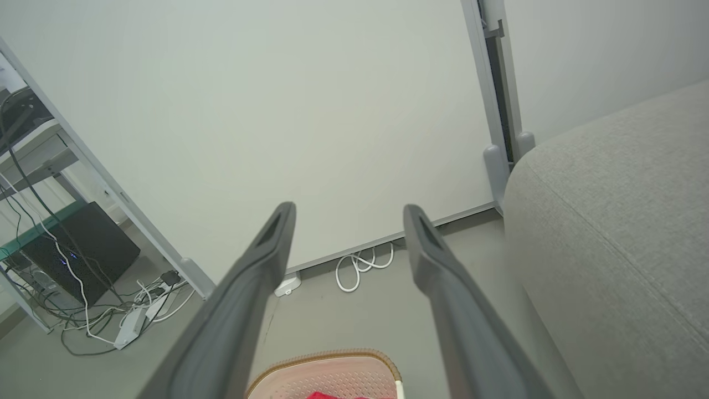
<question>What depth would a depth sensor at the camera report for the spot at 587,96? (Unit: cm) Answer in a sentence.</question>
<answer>I'd say 60.2 centimetres.</answer>
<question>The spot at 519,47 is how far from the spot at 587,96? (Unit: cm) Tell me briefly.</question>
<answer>Approximately 21.2 centimetres.</answer>
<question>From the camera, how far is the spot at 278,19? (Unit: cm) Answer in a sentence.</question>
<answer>It's 53.8 centimetres away.</answer>
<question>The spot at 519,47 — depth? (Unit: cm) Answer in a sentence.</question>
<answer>It's roughly 55.9 centimetres from the lens.</answer>
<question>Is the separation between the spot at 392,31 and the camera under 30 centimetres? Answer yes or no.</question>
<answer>No</answer>
